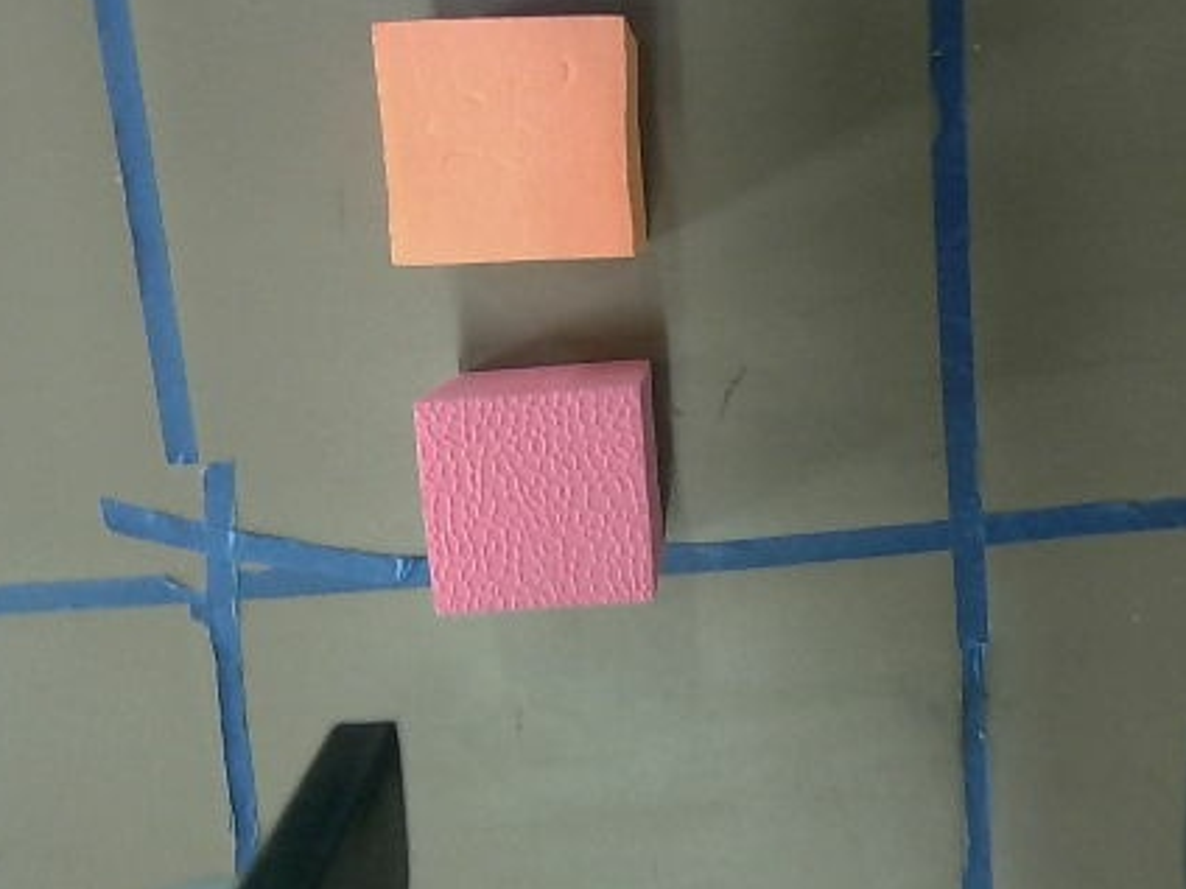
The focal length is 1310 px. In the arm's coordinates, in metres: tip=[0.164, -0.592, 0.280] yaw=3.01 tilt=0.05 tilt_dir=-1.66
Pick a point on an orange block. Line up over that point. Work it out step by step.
Orange block: at (507, 116)
Going straight down, the gripper lands at: (760, 425)
Error right in the picture: about -0.062 m
Error up in the picture: about 0.088 m
Picture right, in the arm's axes = (cos(yaw), sin(yaw)) = (cos(3.01), sin(3.01)) = (-0.991, 0.131)
Picture up, in the arm's axes = (-sin(yaw), cos(yaw)) = (-0.131, -0.991)
Move = error right * picture right + error up * picture up = -0.062 * (-0.991, 0.131) + 0.088 * (-0.131, -0.991) = (0.050, -0.095) m
Target = tip + move = (0.164, -0.592) + (0.050, -0.095) = (0.214, -0.687) m
Length of the move = sqrt(0.050^2 + (-0.095)^2) = 0.107 m
Lined up to begin with (within 0.02 m)? 0.107 >= 0.02, so no
